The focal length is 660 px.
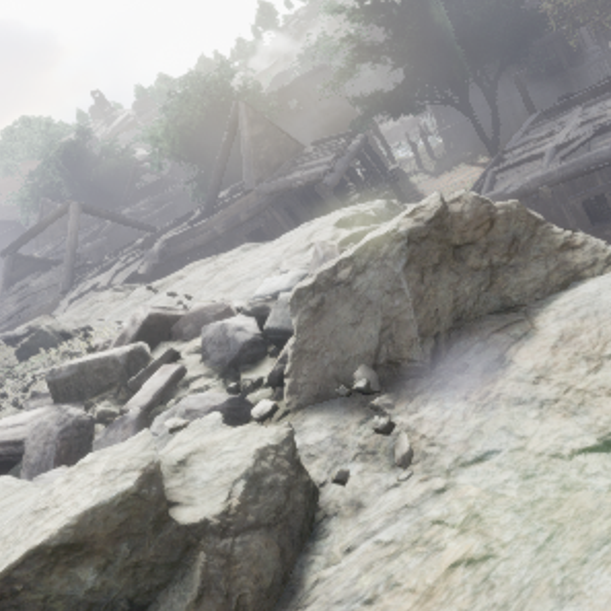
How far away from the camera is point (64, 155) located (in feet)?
213

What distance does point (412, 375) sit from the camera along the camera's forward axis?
2.95 metres

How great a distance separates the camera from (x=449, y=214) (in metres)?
3.23

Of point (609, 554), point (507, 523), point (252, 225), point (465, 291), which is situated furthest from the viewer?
point (252, 225)

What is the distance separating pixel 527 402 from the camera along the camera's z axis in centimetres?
230

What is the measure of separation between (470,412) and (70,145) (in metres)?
67.7

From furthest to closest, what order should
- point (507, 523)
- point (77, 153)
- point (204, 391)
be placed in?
1. point (77, 153)
2. point (204, 391)
3. point (507, 523)

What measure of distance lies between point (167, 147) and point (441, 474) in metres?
40.0

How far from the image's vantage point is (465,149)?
44557 millimetres

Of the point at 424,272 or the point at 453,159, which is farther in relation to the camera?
the point at 453,159

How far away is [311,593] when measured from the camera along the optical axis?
7.03ft

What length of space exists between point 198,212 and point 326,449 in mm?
27967

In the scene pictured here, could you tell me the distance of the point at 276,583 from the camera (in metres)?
2.23

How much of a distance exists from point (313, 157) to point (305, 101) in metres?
20.2

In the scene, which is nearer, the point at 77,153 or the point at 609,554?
the point at 609,554

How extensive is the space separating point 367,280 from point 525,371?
3.35 ft

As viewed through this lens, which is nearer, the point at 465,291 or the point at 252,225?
the point at 465,291

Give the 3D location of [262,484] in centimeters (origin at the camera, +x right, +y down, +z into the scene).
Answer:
(-14, 64, 243)

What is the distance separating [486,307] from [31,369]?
333 inches

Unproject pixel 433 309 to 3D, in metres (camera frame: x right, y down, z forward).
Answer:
(0.61, 0.02, 3.01)

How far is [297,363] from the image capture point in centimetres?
353

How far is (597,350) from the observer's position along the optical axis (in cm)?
232

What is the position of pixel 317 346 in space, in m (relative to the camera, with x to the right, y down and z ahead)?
(0.08, 0.21, 3.41)
